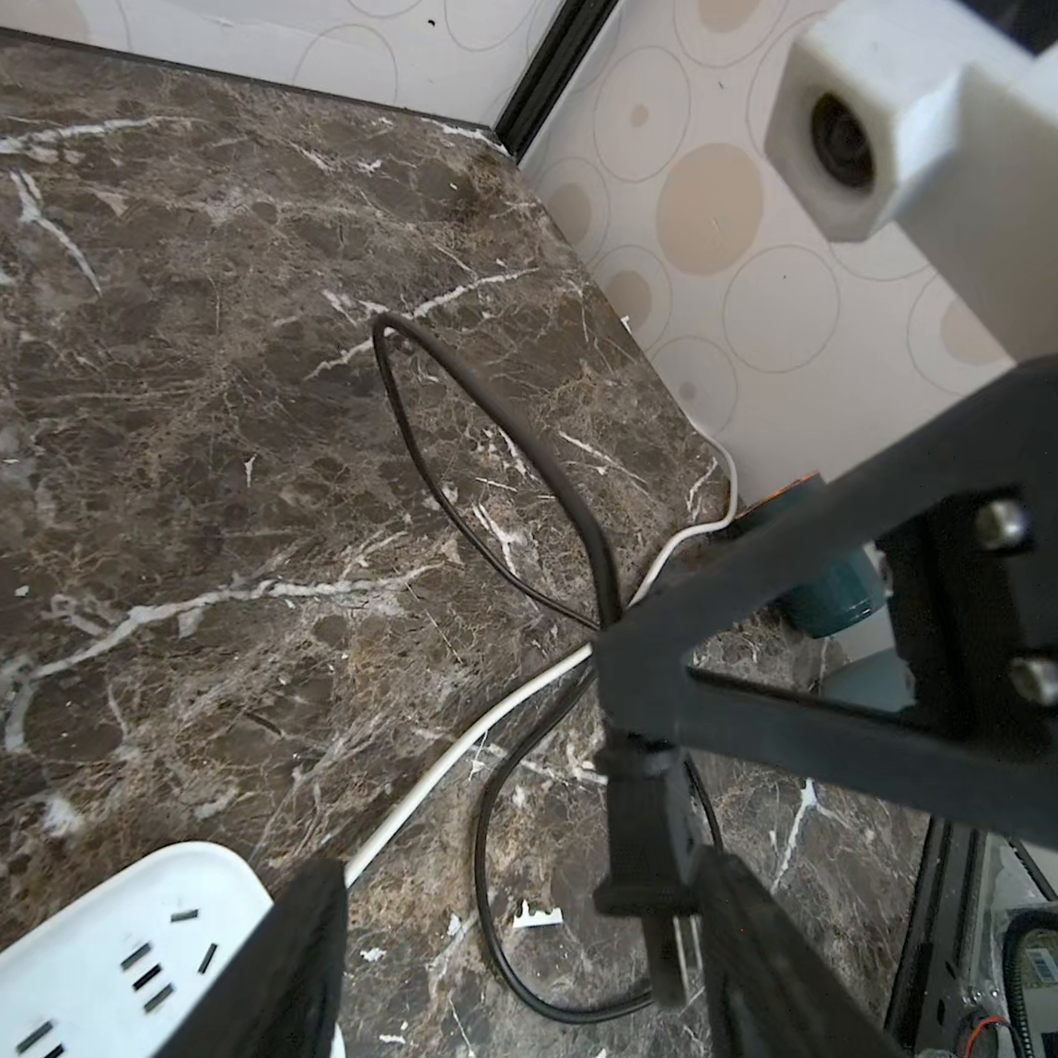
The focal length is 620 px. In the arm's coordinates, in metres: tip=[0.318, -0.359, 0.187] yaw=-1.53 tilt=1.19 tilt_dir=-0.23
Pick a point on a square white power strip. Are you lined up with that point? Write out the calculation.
Square white power strip: pixel (72, 927)
Spot straight below the gripper: (235, 966)
Gap right in the image ≈ -0.053 m
Gap up in the image ≈ 0.004 m
Image right, in the arm's axes = (cos(yaw), sin(yaw)) = (cos(-1.53), sin(-1.53)) = (0.041, -0.999)
Image up, in the arm's axes = (-sin(yaw), cos(yaw)) = (0.999, 0.041)
Move = gap right * image right + gap up * image up = -0.053 * (0.041, -0.999) + 0.004 * (0.999, 0.041) = (0.002, 0.053) m
New position = tip + move = (0.318, -0.359) + (0.002, 0.053) = (0.320, -0.306) m
Distance to move = sqrt(0.002^2 + 0.053^2) = 0.053 m
Lined up (within 0.02 m)? 0.053 >= 0.02, so no
